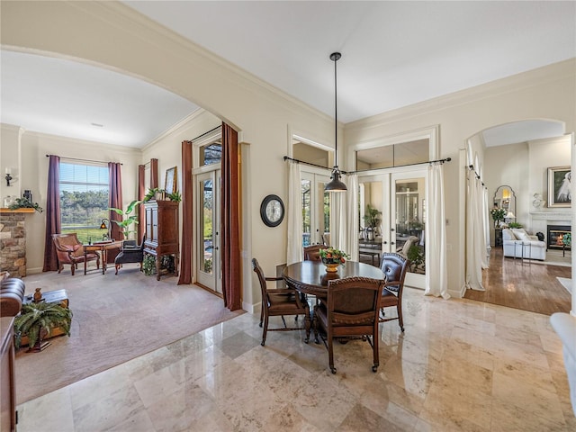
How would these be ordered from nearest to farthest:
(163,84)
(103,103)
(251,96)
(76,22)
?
1. (76,22)
2. (163,84)
3. (251,96)
4. (103,103)

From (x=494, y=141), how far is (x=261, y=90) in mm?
8372

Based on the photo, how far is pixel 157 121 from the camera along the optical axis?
5.14 metres

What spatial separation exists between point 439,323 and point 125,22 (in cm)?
498

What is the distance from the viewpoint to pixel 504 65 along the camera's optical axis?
3.28 metres

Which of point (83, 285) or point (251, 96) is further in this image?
point (83, 285)

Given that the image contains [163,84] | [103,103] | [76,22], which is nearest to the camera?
[76,22]

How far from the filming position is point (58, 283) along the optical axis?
4.94 m

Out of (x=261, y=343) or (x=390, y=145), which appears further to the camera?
(x=390, y=145)

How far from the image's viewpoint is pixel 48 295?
3189 millimetres

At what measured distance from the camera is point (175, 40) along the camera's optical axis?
2.65m

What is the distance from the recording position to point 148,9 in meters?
2.29

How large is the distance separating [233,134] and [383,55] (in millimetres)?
2302

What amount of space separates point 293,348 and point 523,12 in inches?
167

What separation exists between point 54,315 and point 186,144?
348cm

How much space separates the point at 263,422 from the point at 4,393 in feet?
5.09

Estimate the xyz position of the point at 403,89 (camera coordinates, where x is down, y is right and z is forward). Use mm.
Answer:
(-2093, 1914, 3918)

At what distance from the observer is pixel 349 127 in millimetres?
5375

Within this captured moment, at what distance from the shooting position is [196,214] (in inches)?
195

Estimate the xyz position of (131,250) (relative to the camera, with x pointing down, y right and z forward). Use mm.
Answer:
(839, -3780, 5730)

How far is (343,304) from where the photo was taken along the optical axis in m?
2.22

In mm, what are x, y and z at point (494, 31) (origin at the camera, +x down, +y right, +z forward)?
(-2065, 2318, 2656)

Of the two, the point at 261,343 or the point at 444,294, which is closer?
the point at 261,343
